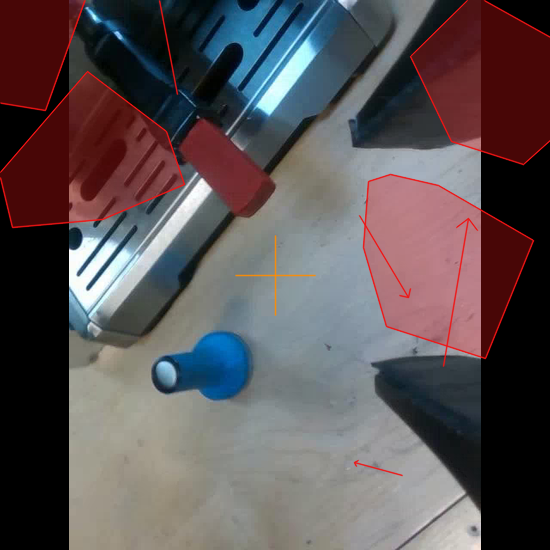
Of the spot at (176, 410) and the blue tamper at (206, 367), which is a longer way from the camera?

the spot at (176, 410)

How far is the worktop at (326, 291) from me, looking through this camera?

roughly 37.1 cm

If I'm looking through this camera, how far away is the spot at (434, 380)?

roughly 10.4 cm

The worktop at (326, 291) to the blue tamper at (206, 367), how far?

roughly 9.9 cm

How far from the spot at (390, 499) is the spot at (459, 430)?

roughly 29.1 cm

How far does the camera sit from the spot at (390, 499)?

roughly 34.1 cm

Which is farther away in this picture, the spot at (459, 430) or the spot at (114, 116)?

the spot at (114, 116)

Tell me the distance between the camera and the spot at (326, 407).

roughly 36.6 cm

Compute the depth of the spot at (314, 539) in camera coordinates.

roughly 36.3 cm

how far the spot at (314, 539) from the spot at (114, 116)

roughly 33.9 cm

